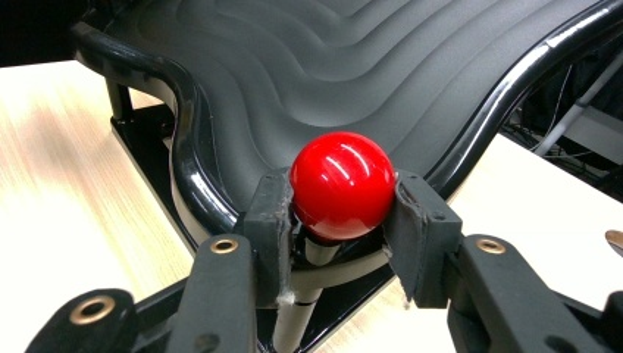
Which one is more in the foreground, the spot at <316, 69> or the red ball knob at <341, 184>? The red ball knob at <341, 184>
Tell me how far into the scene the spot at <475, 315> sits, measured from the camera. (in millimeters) Roughly 66mm
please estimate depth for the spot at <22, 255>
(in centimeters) Roughly 20.4cm
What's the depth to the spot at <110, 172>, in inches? Roughly 10.6in
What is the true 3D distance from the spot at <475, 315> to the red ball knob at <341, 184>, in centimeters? Roughly 4.2cm
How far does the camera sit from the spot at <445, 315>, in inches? Roughly 9.1in
